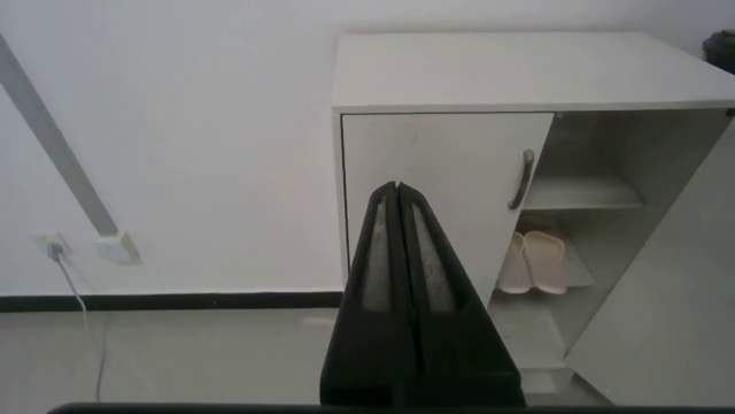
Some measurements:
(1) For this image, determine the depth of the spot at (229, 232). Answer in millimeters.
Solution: 968 millimeters
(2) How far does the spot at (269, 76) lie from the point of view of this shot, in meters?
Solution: 0.708 meters
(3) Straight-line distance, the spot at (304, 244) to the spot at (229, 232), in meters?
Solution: 0.195 meters
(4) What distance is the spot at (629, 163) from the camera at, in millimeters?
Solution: 695 millimeters
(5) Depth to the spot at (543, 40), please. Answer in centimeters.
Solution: 62.8 centimeters
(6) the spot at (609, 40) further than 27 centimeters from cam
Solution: Yep
